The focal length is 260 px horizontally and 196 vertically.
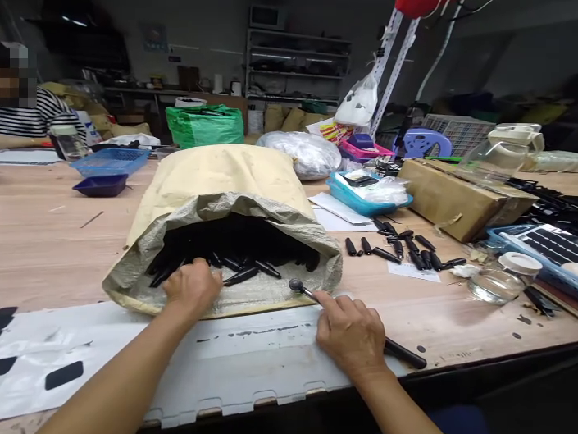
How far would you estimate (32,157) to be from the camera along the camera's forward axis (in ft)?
3.37

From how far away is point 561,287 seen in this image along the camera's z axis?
0.56 metres

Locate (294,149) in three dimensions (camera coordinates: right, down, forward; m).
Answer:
(0.021, -0.342, 0.959)

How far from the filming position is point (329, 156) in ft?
3.27

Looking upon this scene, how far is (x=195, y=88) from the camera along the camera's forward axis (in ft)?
13.31

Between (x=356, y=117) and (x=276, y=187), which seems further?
(x=356, y=117)

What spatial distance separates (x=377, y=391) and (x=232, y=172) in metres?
0.55

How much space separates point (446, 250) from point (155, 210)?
0.70m

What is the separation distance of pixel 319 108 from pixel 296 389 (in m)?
4.00

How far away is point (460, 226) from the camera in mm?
704

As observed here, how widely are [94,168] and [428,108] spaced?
16.434 ft

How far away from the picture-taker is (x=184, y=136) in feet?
4.02

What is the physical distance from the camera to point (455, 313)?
0.50m

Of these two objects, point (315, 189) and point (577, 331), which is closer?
point (577, 331)

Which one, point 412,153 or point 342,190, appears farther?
point 412,153

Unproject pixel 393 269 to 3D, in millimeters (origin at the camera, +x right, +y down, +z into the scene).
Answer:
(236, 157, 596)

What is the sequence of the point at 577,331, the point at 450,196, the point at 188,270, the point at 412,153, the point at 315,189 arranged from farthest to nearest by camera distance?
1. the point at 412,153
2. the point at 315,189
3. the point at 450,196
4. the point at 577,331
5. the point at 188,270

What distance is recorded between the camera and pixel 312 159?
3.085ft

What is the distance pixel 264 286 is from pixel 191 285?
152mm

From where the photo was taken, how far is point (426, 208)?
0.81 metres

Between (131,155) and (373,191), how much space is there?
993 mm

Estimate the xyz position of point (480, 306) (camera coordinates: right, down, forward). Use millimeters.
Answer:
(371, 229, 519)

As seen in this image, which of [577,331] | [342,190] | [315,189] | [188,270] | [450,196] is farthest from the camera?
[315,189]
